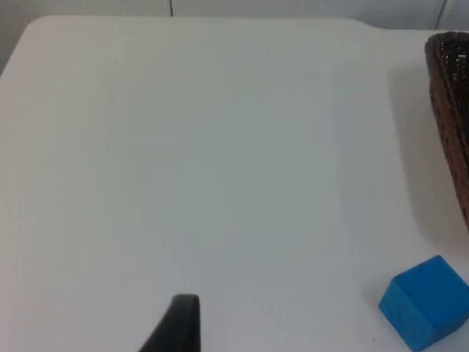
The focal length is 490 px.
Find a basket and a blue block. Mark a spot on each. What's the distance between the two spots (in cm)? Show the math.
Basket: at (446, 49), depth ≈ 59.5 cm
Blue block: at (425, 303), depth ≈ 38.9 cm
Difference in the image plane ≈ 28.0 cm
Depth difference = 59.5 - 38.9 = 20.6 cm
Total distance = √(difference in the image plane² + depth difference²) = √(28.0² + 20.6²) = 34.8 cm
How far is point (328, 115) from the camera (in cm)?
60.6
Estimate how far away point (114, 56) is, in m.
0.689
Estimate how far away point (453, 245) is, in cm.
48.1
